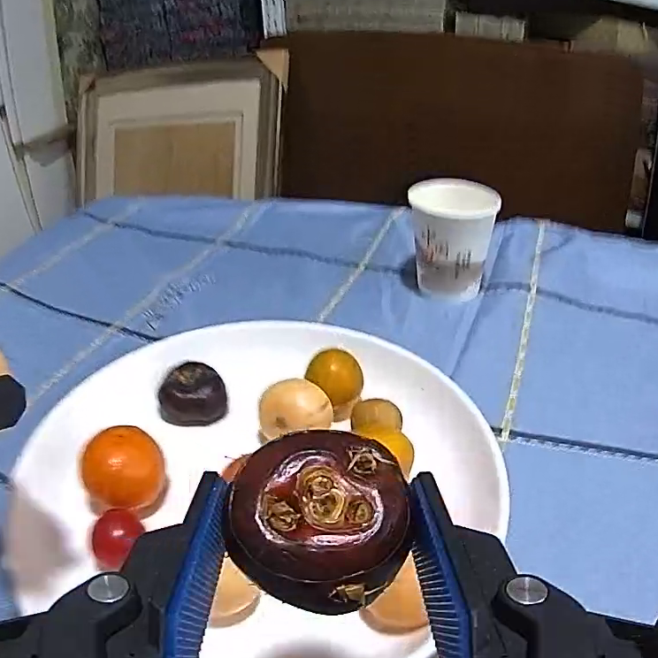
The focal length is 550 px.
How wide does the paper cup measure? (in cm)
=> 6.0 cm.
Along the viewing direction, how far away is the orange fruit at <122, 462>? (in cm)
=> 25.6 cm.
